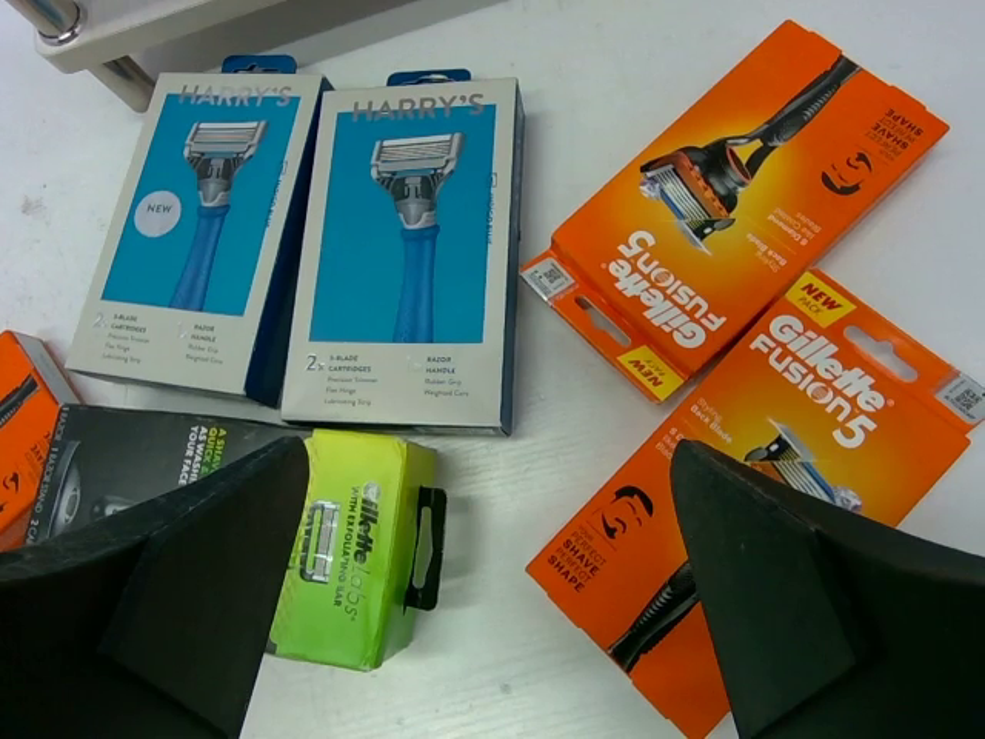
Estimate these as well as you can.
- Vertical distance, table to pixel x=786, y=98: 1.0 inches
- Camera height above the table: 12.2 inches
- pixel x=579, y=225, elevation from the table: 1.0 inches
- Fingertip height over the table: 6.4 inches
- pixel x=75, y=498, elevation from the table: 2.2 inches
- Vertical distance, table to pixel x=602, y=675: 0.0 inches
